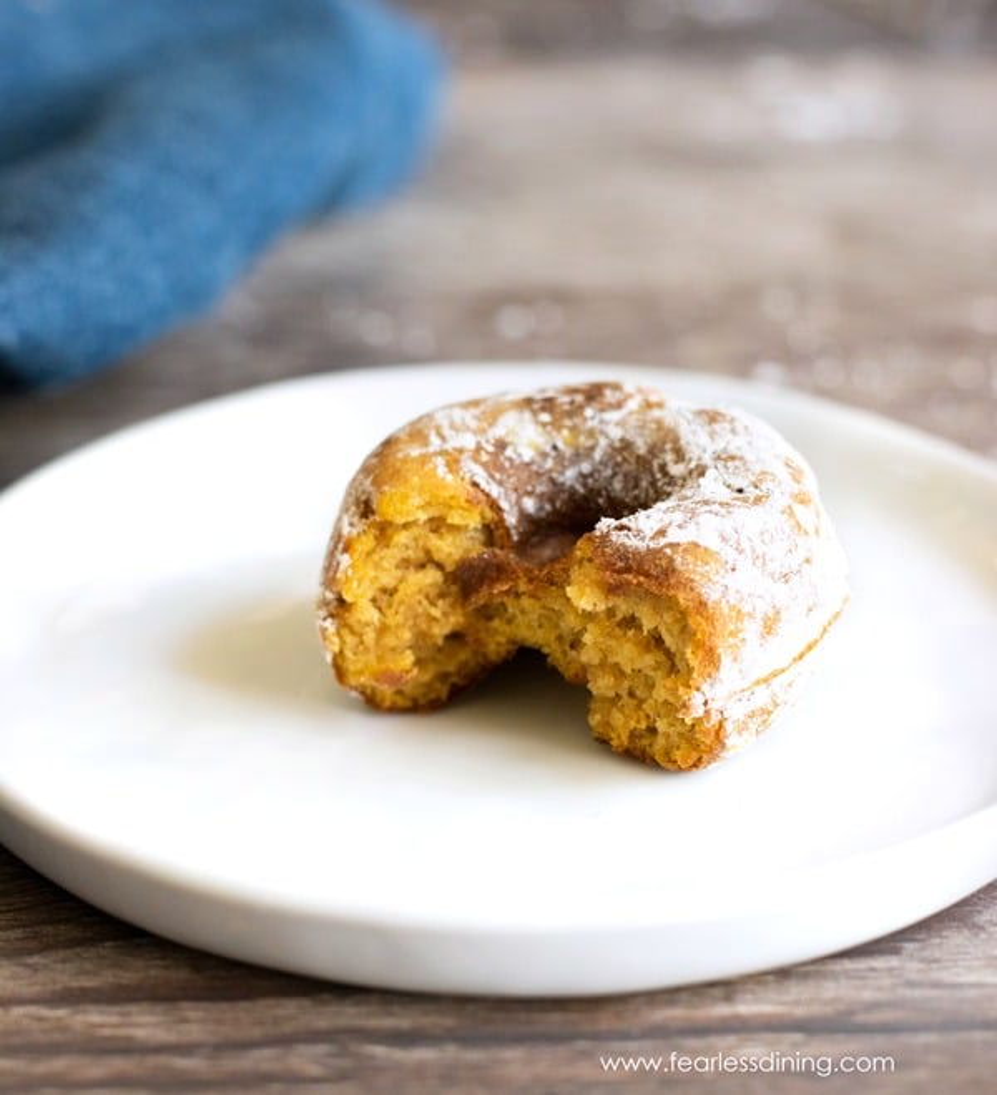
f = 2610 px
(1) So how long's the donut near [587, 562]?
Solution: 7.3 centimetres
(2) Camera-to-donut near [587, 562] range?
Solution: 35.2 centimetres
